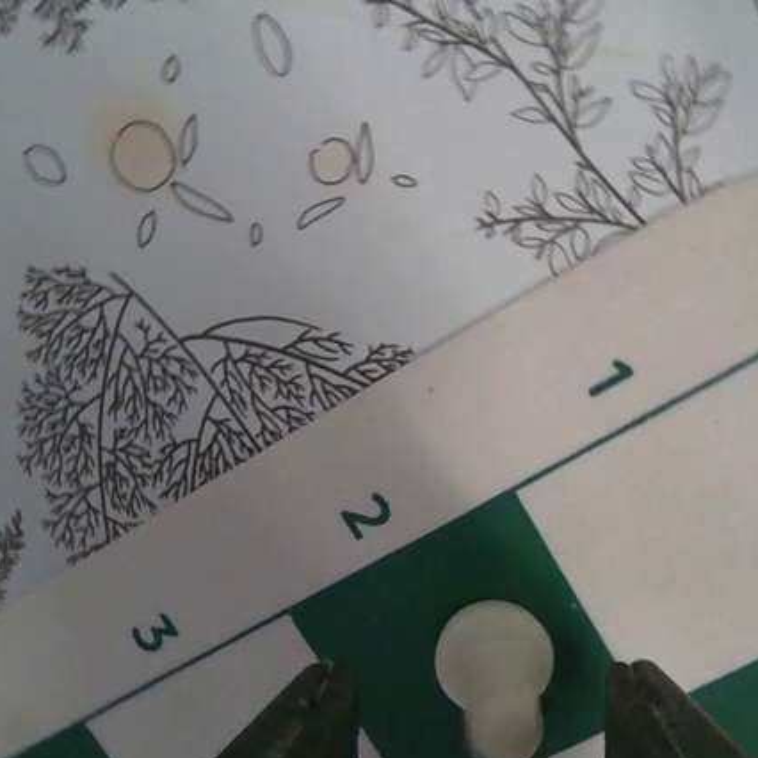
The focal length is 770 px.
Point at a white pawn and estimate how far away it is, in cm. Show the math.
Pixel: (491, 645)
Endpoints: (469, 605), (535, 749)
Size in pixels = √((535 − 469)² + (749 − 605)²) = 158 px
Actual size ≈ 2.0 cm
Depth = focal length × actual size ÷ size in pixels = 770 × 2.0 ÷ 158 = 9.7 cm
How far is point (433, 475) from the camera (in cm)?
10.5
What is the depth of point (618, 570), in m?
0.10
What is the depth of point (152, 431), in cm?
10.9
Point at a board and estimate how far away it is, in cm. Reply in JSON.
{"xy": [685, 461], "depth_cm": 10.2}
